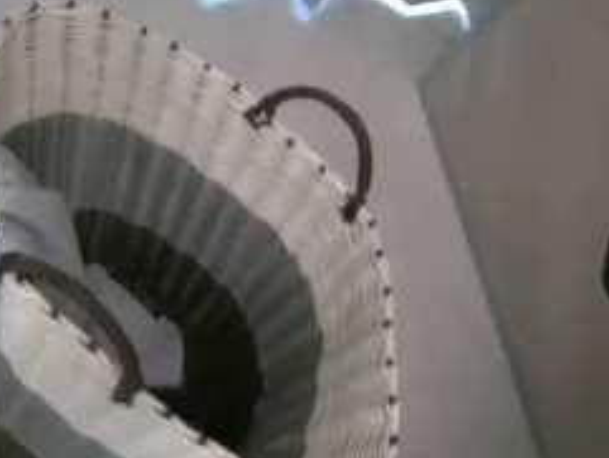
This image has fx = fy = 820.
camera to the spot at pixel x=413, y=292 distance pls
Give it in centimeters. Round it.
approx. 135 cm
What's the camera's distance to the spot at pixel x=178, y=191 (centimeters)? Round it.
approx. 94 cm
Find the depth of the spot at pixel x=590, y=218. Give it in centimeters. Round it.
approx. 126 cm
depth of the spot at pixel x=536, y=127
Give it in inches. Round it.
approx. 54 in
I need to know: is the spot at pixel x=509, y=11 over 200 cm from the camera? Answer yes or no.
no
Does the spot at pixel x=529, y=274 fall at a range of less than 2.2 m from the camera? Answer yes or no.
yes
